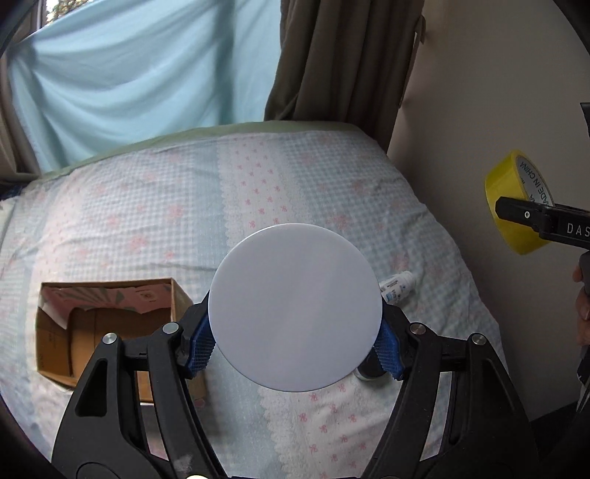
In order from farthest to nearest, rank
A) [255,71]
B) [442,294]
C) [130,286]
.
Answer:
[255,71]
[442,294]
[130,286]

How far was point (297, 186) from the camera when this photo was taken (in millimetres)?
521

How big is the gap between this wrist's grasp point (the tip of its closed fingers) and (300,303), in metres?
0.05

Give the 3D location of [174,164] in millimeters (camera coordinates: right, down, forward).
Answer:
(-319, -166, 523)

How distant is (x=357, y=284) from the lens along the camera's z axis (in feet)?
0.27

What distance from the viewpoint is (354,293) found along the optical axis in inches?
3.18

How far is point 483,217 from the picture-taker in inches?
18.19

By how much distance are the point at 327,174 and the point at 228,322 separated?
1.722 feet

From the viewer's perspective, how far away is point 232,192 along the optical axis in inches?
19.27

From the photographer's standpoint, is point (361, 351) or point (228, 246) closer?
point (361, 351)

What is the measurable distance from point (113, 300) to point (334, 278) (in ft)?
1.23

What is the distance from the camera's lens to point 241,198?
0.48 metres

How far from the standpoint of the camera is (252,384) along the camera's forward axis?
271 millimetres

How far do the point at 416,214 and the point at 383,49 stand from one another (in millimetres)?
548

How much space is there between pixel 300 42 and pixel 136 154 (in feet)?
1.92

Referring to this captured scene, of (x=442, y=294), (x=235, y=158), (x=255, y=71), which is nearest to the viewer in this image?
(x=442, y=294)

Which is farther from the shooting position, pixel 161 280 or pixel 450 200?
pixel 450 200

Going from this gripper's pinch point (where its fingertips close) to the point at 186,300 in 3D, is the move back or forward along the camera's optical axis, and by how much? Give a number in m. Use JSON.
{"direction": "forward", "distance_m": 0.154}

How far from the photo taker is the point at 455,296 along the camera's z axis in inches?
15.01

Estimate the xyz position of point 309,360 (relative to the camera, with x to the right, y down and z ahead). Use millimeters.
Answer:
(5, 47, 71)

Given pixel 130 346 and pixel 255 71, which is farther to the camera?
pixel 255 71

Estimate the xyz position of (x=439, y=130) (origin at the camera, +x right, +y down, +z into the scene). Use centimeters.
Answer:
(44.4, -29.7, 54.9)

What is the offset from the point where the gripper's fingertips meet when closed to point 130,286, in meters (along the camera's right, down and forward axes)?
(-0.234, 0.049, 0.123)

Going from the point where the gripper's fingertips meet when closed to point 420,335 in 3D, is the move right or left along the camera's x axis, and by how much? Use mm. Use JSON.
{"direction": "right", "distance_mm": 46}

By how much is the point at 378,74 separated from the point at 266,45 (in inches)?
16.06

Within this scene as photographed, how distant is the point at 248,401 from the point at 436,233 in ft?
1.77

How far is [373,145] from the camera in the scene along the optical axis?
0.69m
